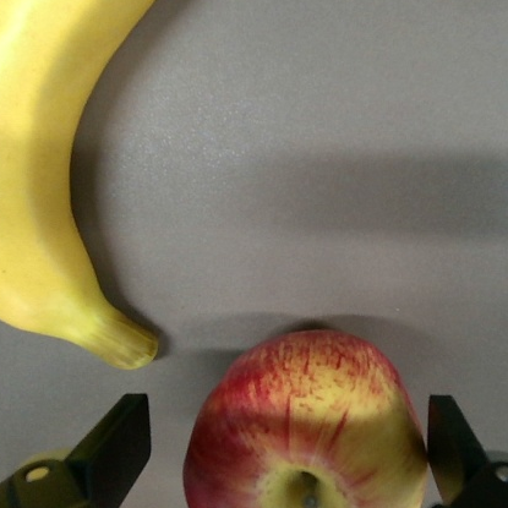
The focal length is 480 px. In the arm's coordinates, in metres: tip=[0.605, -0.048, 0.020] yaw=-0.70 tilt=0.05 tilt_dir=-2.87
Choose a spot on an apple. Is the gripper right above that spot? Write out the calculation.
Apple: pixel (307, 440)
Going straight down, the gripper lands at: (288, 422)
Gap right in the image ≈ 0.009 m
Gap up in the image ≈ 0.016 m (measured parallel to the ground, though from here the point appears below the landing spot)
Image right, in the arm's axes = (cos(yaw), sin(yaw)) = (cos(-0.70), sin(-0.70)) = (0.765, -0.644)
Image up, in the arm's axes = (-sin(yaw), cos(yaw)) = (0.644, 0.765)
Move = gap right · image right + gap up · image up = 0.009 · (0.765, -0.644) + 0.016 · (0.644, 0.765) = (0.017, 0.006) m
Goal = tip + move = (0.605, -0.048) + (0.017, 0.006) = (0.622, -0.042) m
Length of the move = √(0.017² + 0.006²) = 0.018 m
Lined up (within 0.02 m)? 0.018 < 0.02, so yes
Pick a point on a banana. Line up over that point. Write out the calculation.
Banana: pixel (43, 14)
Going straight down, the gripper lands at: (288, 422)
Gap right in the image ≈ -0.065 m
Gap up in the image ≈ 0.132 m
Image right, in the arm's axes = (cos(yaw), sin(yaw)) = (cos(-0.70), sin(-0.70)) = (0.765, -0.644)
Image up, in the arm's axes = (-sin(yaw), cos(yaw)) = (0.644, 0.765)
Move = gap right · image right + gap up · image up = -0.065 · (0.765, -0.644) + 0.132 · (0.644, 0.765) = (0.035, 0.143) m
Goal = tip + move = (0.605, -0.048) + (0.035, 0.143) = (0.640, 0.095) m
Length of the move = √(0.035² + 0.143²) = 0.147 m
Lined up before the move (within 0.02 m)? 0.147 ≥ 0.02, so no
